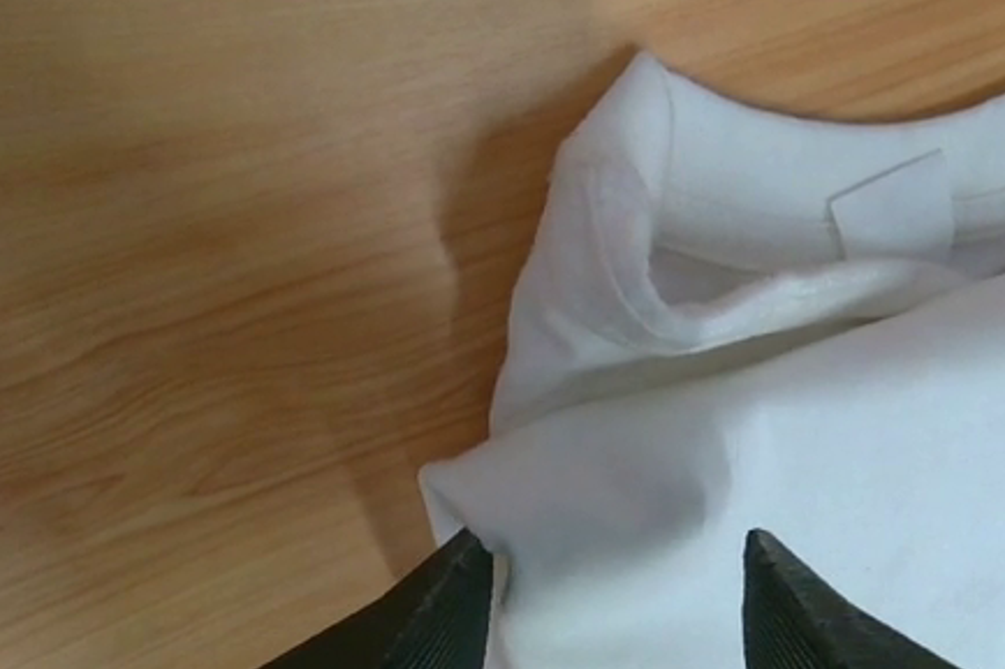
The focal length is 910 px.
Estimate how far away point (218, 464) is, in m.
0.147
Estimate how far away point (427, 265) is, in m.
0.149
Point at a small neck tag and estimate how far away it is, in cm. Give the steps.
Pixel: (892, 204)
Edges: (883, 173), (908, 257)
Size in the image = sqrt((908 - 883)**2 + (257 - 173)**2) = 88 px
True size ~ 1.9 cm
Distance = focal length * true size / size in the image = 910 * 1.9 / 88 = 19.6 cm
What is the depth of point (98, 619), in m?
0.149
